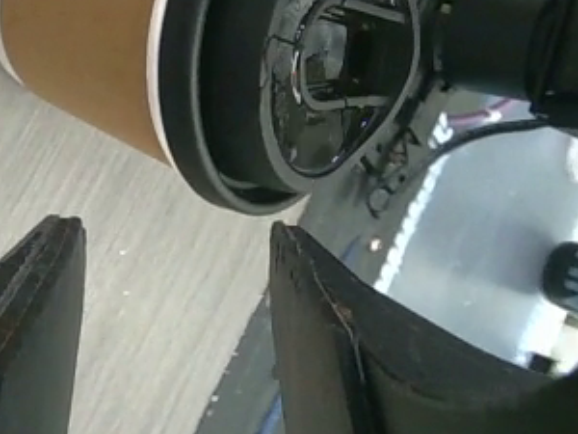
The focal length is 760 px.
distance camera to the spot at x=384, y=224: 47.6 centimeters
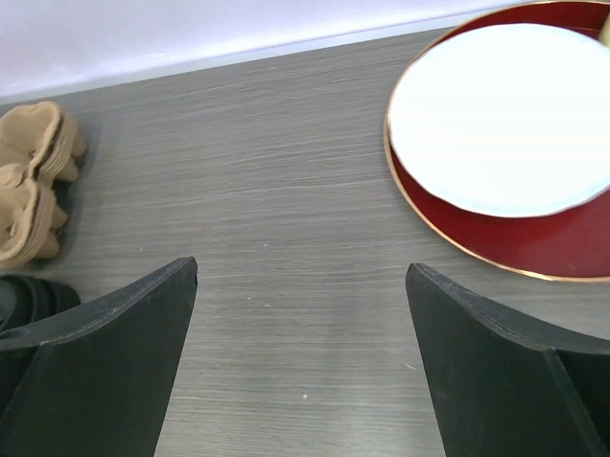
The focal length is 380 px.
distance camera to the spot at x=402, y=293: 34.3 centimeters
